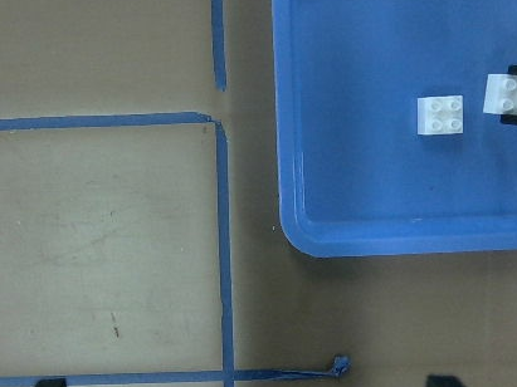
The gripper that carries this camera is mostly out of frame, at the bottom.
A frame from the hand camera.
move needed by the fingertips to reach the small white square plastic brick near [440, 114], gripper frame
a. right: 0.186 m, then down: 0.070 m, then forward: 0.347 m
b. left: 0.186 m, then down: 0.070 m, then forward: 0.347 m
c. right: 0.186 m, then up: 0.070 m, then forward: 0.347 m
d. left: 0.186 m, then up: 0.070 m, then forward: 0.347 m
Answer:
c
